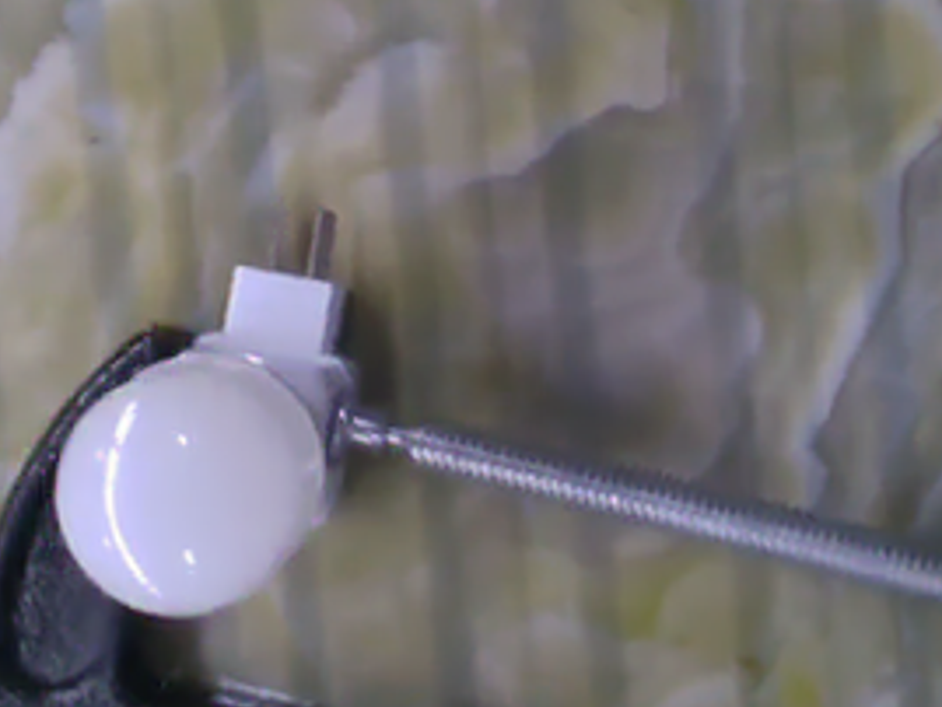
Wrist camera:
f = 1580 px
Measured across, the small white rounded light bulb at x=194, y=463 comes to 5.5cm.
